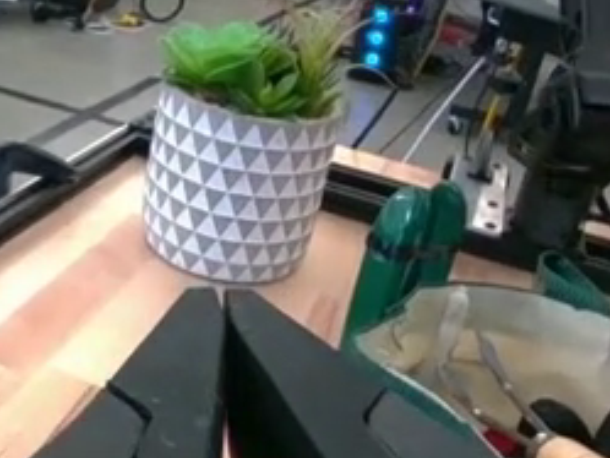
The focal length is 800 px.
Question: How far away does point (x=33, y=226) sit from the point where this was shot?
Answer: 56.6 cm

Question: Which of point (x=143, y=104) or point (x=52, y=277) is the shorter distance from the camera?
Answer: point (x=52, y=277)

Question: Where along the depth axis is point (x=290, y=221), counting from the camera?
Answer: 56.0 cm

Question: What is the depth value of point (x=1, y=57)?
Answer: 350.3 cm

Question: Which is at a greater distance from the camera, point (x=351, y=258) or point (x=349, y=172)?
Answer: point (x=349, y=172)

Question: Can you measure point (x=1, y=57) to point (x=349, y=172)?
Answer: 320.7 cm

